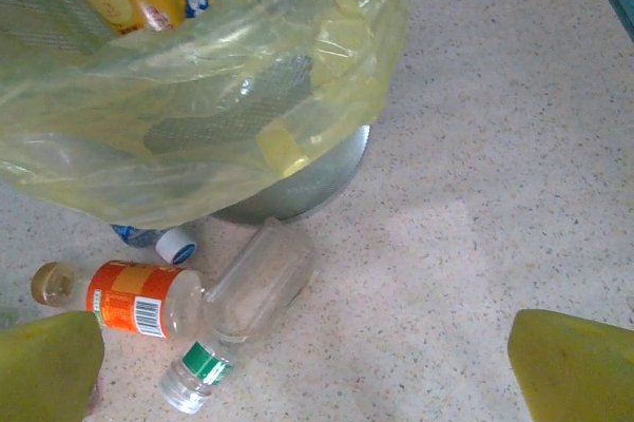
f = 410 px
Q: Which sideways direction, as seen in the image, moves the gripper away from the blue-capped bottle at x=165, y=240?
Options: right | left
A: right
Q: If the goal is to move the gripper away from the orange-labelled bottle at x=134, y=299, is the correct sideways direction left or right?
Options: left | right
A: right
